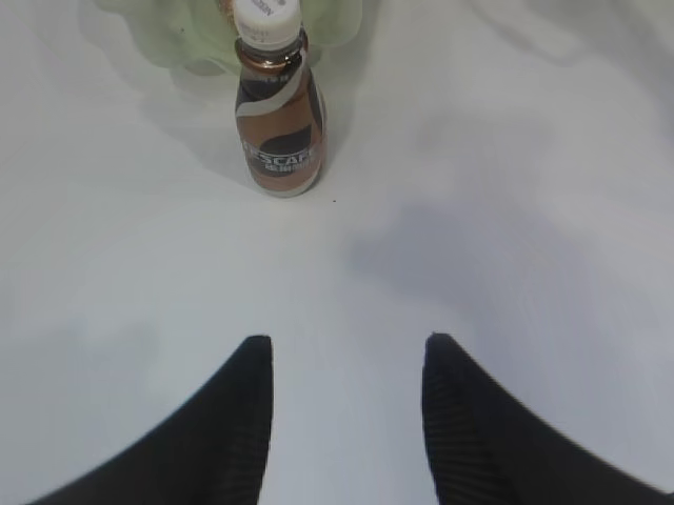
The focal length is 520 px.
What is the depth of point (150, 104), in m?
0.409
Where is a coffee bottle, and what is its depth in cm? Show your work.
Pixel: (279, 100)
Endpoints: (237, 99), (322, 96)
Apparent span = sqrt((322 - 237)**2 + (99 - 96)**2) = 85 px
Real span ~ 5.0 cm
Distance from the camera = focal length * real span / apparent span = 520 * 5.0 / 85 = 30.6 cm
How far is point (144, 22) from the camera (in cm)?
39.8
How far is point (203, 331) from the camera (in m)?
0.348
